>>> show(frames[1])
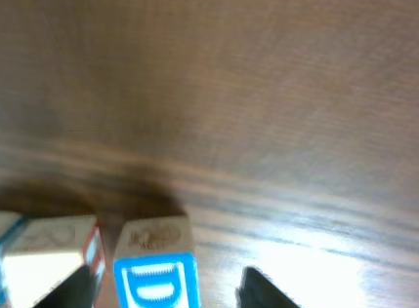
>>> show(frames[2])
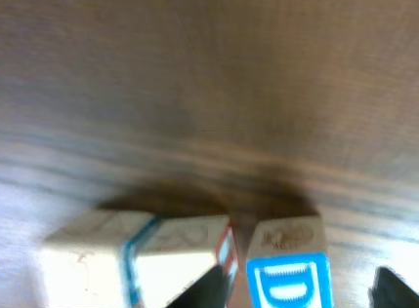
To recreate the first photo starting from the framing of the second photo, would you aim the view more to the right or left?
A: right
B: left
A: right
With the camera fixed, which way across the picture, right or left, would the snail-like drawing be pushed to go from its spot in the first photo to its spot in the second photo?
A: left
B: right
B: right
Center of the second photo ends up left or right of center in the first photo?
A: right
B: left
B: left
